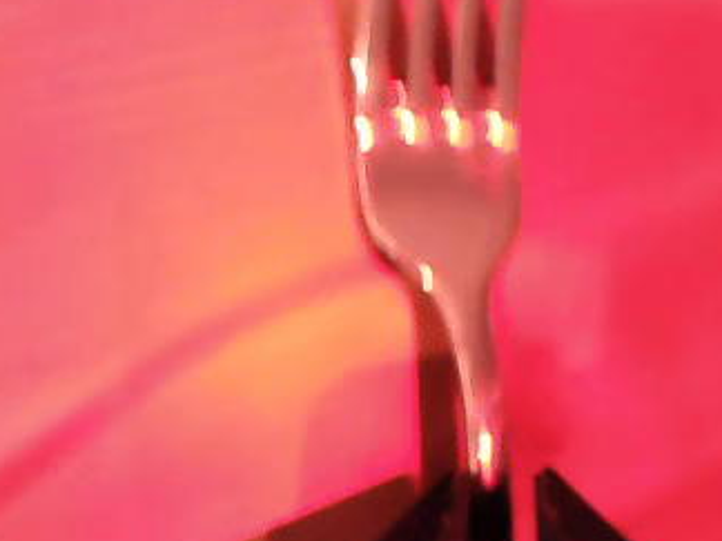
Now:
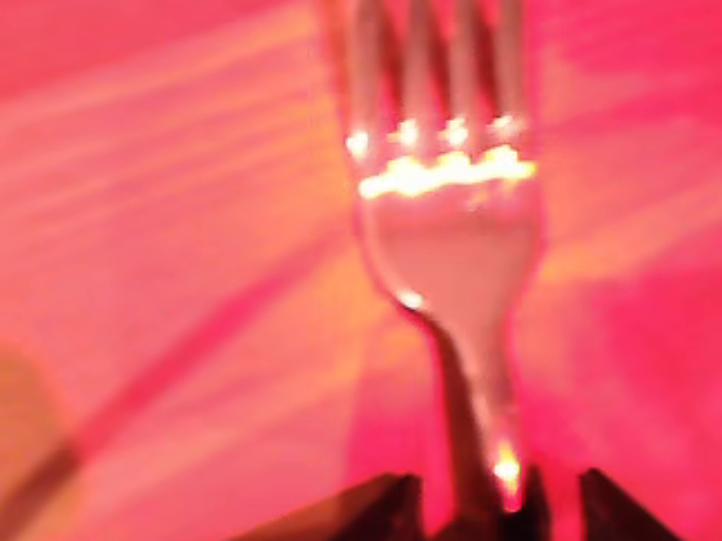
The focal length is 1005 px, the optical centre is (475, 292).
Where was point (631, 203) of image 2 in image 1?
[616, 179]
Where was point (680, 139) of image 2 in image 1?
[663, 126]
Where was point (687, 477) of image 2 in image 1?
[646, 441]
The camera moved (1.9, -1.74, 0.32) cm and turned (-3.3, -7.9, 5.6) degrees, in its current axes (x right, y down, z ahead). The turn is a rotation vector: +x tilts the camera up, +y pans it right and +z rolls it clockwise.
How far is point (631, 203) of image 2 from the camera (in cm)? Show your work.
Same point in image 1: (616, 179)
Lens distortion: small
Without the rotation = (616, 179) rotated by (3.3, 7.9, -5.6) degrees = (748, 95)
Disparity in x = 748 - 631 = 117 px
Pixels from centre = 748 - 475 = 273 px
Depth = (focal length * move right - pixels from centre * move ahead) / disparity = (1005 * 1.9 - 273 * 0.32) / 117 = (1909.5 - 87.36) / 117 = 1822.14 / 117 = 15.6 cm
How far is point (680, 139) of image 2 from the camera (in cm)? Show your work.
Same point in image 1: (663, 126)
Lens distortion: small
Without the rotation = (663, 126) rotated by (3.3, 7.9, -5.6) degrees = (793, 33)
Disparity in x = 793 - 680 = 113 px
Pixels from centre = 793 - 475 = 318 px
Depth = (focal length * move right - pixels from centre * move ahead) / disparity = (1005 * 1.9 - 318 * 0.32) / 113 = (1909.5 - 101.76) / 113 = 1807.74 / 113 = 16.0 cm
